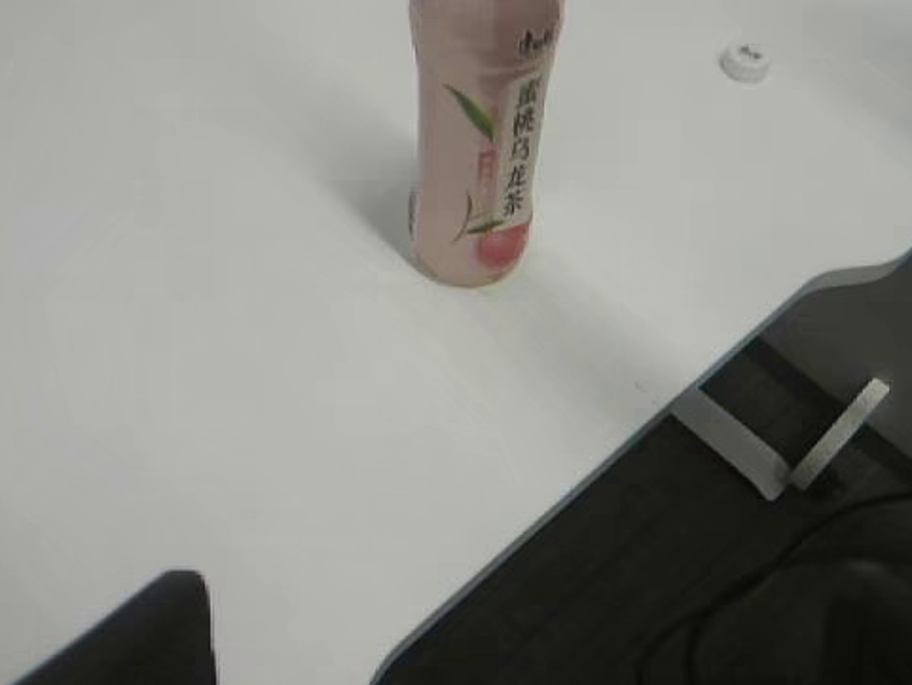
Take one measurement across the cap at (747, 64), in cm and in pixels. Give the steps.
Actual span ≈ 2.5 cm
Endpoints: (719, 64), (768, 64)
Apparent span = 768 − 719 = 49 px
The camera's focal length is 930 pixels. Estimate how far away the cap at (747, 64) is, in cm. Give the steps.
Distance = focal length × actual span / apparent span = 930 × 2.5 / 49 = 47.4 cm
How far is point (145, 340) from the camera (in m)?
0.360
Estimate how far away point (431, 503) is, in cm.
33.4
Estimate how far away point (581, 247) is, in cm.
41.2
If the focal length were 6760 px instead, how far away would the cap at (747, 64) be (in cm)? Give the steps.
Distance = focal length × actual span / apparent span = 6760 × 2.5 / 49 = 344.9 cm
